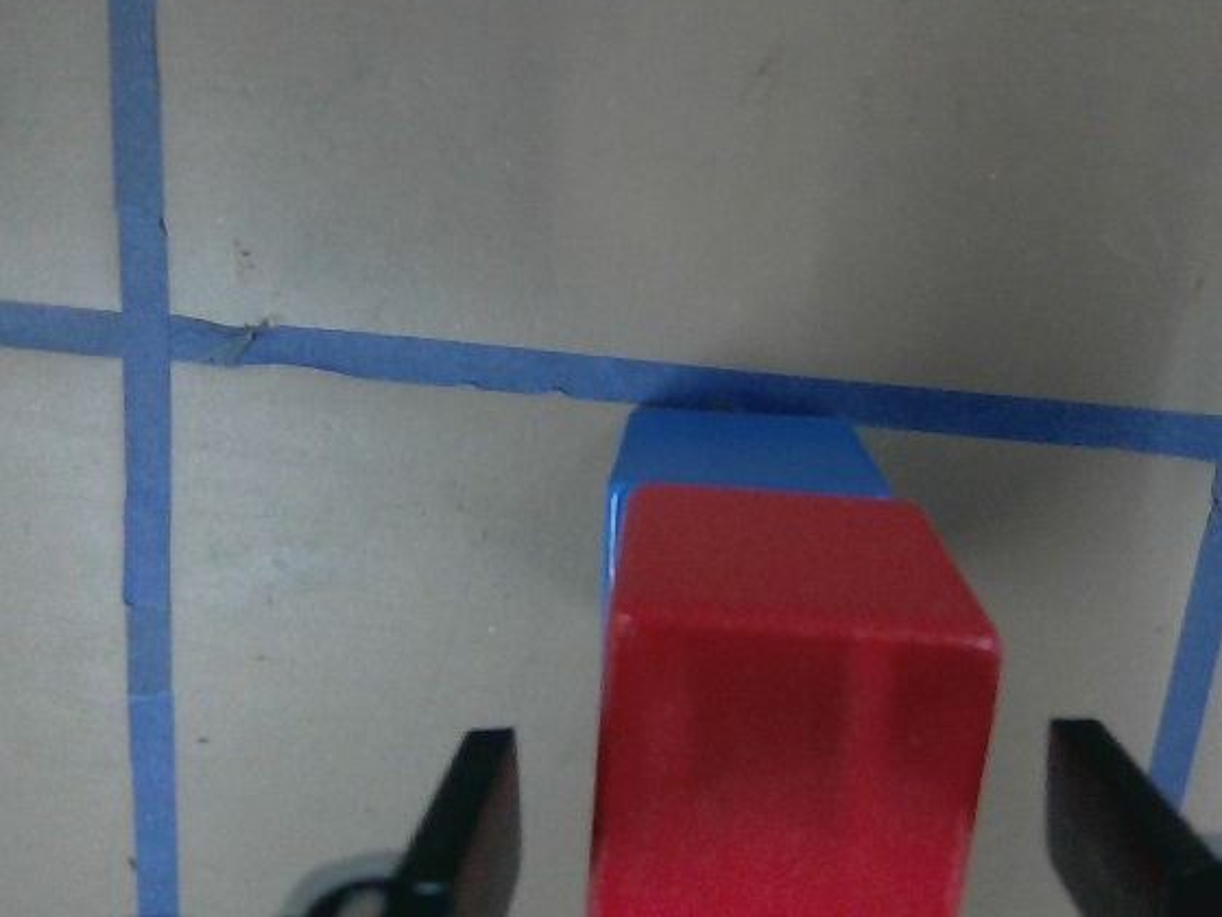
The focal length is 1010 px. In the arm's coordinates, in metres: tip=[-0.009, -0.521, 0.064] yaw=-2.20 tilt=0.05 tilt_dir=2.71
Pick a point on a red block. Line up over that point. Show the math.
Red block: pixel (795, 697)
Spot straight below the gripper: (777, 758)
Gap right in the image ~ 0.000 m
Gap up in the image ~ 0.025 m
Image right, in the arm's axes = (cos(yaw), sin(yaw)) = (cos(-2.20), sin(-2.20)) = (-0.589, -0.808)
Image up, in the arm's axes = (-sin(yaw), cos(yaw)) = (0.808, -0.589)
Move = gap right * image right + gap up * image up = 0.000 * (-0.589, -0.808) + 0.025 * (0.808, -0.589) = (0.020, -0.015) m
New position = tip + move = (-0.009, -0.521) + (0.020, -0.015) = (0.011, -0.536) m
Length of the move = sqrt(0.020**2 + (-0.015)**2) = 0.025 m
Lined up before moving (within 0.02 m)? 0.025 >= 0.02, so no
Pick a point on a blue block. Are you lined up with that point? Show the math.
Blue block: pixel (743, 457)
Spot straight below the gripper: (777, 758)
Gap right in the image ~ -0.002 m
Gap up in the image ~ 0.040 m
Image right, in the arm's axes = (cos(yaw), sin(yaw)) = (cos(-2.20), sin(-2.20)) = (-0.589, -0.808)
Image up, in the arm's axes = (-sin(yaw), cos(yaw)) = (0.808, -0.589)
Move = gap right * image right + gap up * image up = -0.002 * (-0.589, -0.808) + 0.040 * (0.808, -0.589) = (0.033, -0.022) m
New position = tip + move = (-0.009, -0.521) + (0.033, -0.022) = (0.024, -0.543) m
Length of the move = sqrt(0.033**2 + (-0.022)**2) = 0.040 m
Lined up (within 0.02 m)? 0.040 >= 0.02, so no
